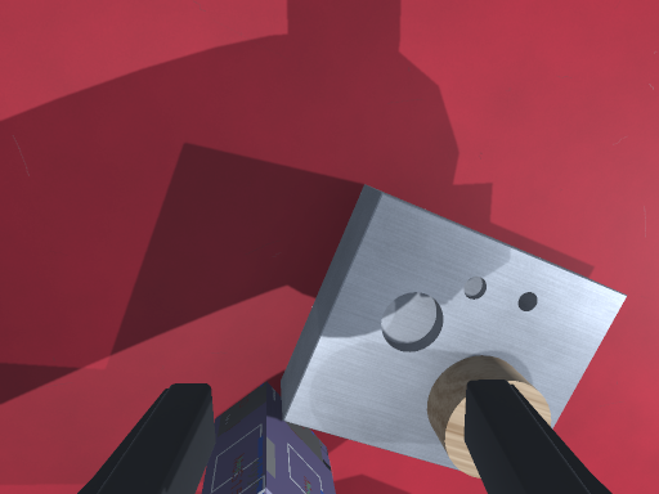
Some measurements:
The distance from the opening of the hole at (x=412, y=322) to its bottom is 8 millimetres.
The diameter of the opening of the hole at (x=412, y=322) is 26 millimetres.
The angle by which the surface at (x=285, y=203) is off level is 0°.
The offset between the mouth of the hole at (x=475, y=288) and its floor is 4 millimetres.
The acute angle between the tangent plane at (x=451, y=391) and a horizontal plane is 90°.
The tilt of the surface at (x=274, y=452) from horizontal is 90°.
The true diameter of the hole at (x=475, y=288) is 10 millimetres.
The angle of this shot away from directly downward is 16°.
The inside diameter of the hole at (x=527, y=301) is 9 millimetres.
